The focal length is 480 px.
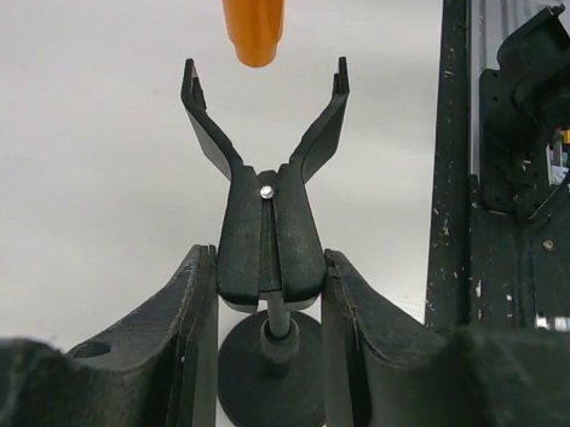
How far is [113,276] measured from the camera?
0.448 meters

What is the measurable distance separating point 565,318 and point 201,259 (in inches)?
16.75

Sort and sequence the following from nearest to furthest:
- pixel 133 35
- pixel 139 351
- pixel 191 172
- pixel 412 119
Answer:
1. pixel 139 351
2. pixel 191 172
3. pixel 412 119
4. pixel 133 35

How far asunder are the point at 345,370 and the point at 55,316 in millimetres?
403

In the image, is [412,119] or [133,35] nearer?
[412,119]

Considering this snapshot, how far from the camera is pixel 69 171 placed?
502 mm

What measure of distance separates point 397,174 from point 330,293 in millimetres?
415

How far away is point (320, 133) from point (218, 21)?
20.68 inches

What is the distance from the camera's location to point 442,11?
64.3cm

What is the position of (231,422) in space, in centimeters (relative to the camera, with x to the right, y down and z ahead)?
(-4.4, 17.2, 39.2)

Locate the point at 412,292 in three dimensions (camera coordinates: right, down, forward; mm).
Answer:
(120, 74, 451)

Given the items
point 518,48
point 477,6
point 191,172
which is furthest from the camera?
point 477,6

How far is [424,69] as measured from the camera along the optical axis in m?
0.588

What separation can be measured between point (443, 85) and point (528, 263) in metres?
0.243

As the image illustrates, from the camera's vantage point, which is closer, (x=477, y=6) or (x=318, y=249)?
(x=318, y=249)

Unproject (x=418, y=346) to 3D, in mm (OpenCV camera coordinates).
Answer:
(21, 21, 74)

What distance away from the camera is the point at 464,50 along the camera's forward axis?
61.9cm

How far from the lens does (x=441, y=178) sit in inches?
20.51

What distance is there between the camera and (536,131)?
473 millimetres

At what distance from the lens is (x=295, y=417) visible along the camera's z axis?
1.267 ft

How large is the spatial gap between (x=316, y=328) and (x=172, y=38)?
0.409 metres

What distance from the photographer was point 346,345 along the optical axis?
96 millimetres

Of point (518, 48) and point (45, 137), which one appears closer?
point (518, 48)
